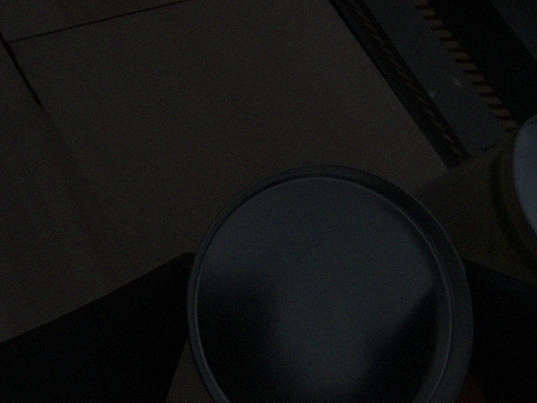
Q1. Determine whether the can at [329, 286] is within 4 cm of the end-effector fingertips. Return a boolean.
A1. True

